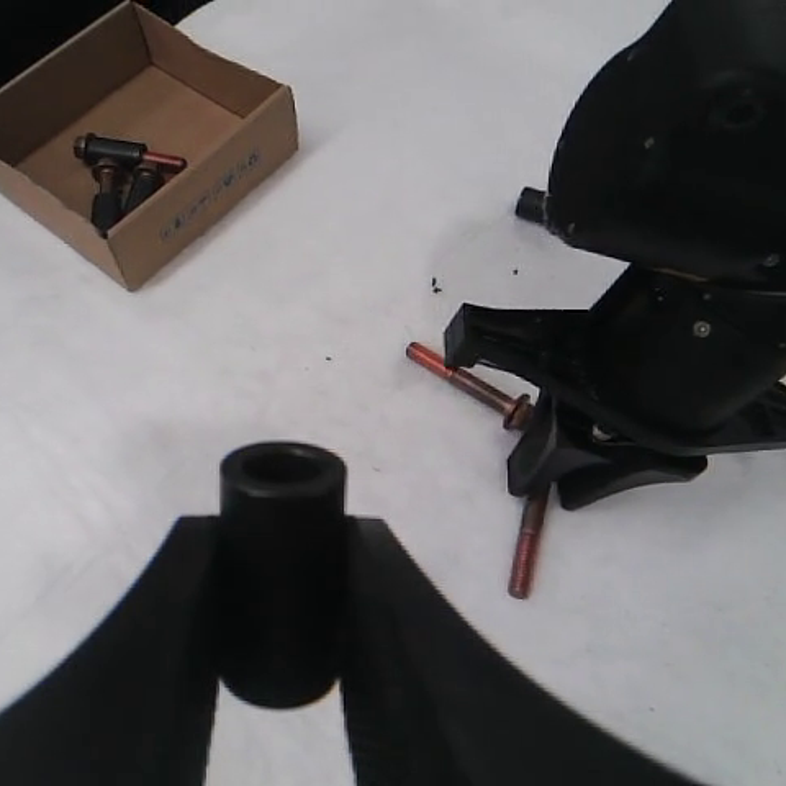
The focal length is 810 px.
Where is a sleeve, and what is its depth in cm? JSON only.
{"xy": [284, 606], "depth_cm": 10.5}
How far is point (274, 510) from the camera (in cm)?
10.2
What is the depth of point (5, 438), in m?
0.434
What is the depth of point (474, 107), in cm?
53.2
